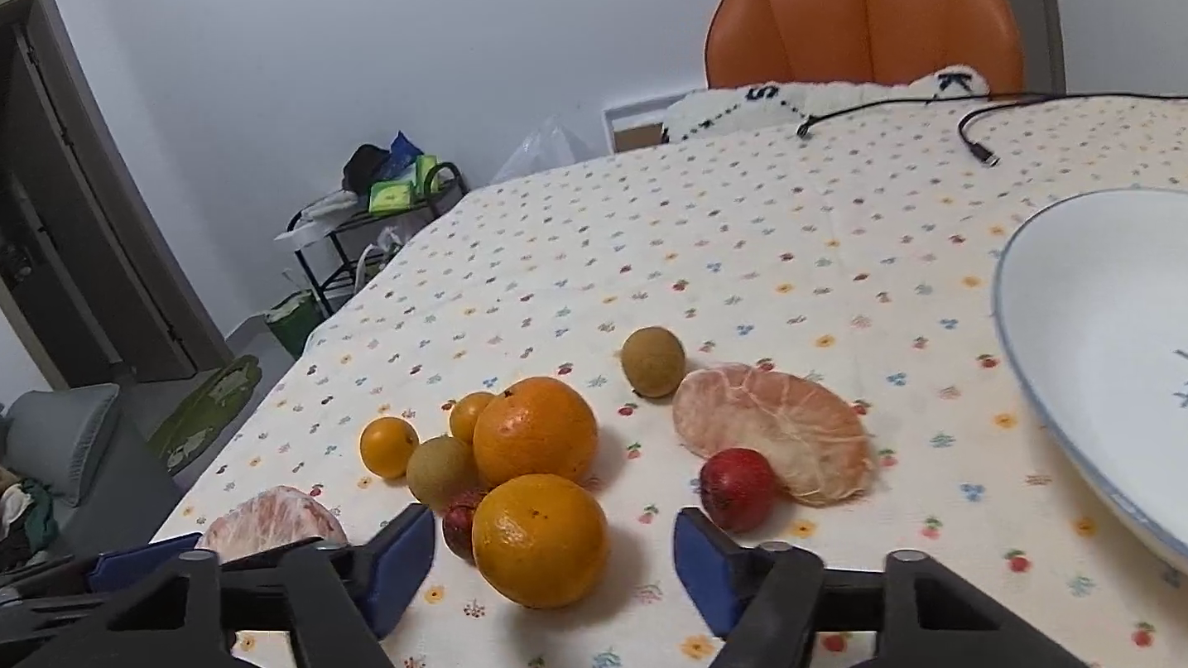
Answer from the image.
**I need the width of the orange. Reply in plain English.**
The real-world width of the orange is close to 3.8 cm.

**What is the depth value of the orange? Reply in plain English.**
The orange sits 16.1 cm from the camera.

